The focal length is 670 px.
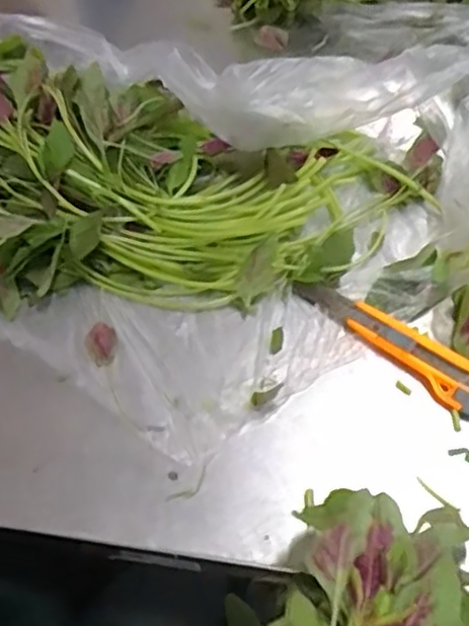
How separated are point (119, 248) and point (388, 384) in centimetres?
27.7

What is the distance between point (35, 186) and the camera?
63.6 centimetres

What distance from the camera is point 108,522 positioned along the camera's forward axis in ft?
1.665

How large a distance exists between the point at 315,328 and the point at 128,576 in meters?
0.263

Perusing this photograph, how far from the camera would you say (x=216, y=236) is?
2.114ft

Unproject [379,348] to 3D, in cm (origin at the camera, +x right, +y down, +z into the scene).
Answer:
(12.4, 3.1, 57.1)

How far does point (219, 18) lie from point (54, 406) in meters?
0.613

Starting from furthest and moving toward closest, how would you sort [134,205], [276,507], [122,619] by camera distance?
[134,205] → [122,619] → [276,507]

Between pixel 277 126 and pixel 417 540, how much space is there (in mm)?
385

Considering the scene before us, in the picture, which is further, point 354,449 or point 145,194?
point 145,194

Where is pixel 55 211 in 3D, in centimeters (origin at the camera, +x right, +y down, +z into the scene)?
(-16.7, -9.5, 63.6)

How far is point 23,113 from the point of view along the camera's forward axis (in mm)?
651

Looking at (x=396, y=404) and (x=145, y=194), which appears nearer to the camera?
(x=396, y=404)

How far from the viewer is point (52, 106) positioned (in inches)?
26.16

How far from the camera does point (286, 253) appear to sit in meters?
0.620

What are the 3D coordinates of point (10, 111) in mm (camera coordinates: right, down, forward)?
(-217, -195, 662)

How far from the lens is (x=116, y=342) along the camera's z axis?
1.948 ft

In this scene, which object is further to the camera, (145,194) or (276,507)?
(145,194)

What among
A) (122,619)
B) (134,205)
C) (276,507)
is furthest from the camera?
(134,205)

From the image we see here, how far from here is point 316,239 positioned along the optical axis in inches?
25.55

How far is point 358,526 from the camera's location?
1.253 feet

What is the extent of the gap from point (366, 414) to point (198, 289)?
190 millimetres

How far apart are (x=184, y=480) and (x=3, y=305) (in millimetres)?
244
